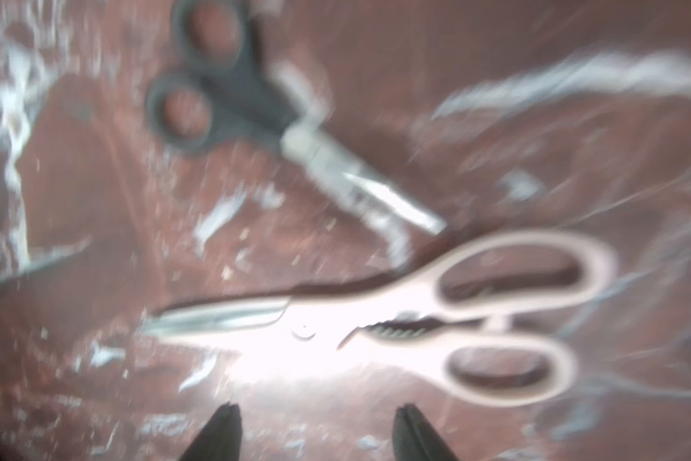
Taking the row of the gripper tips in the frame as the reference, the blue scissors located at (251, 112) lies above it.
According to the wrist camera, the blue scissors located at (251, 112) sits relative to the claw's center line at 76 millimetres up.
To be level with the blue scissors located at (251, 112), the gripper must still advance 75 millimetres.
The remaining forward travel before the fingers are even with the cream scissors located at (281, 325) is 54 millimetres.
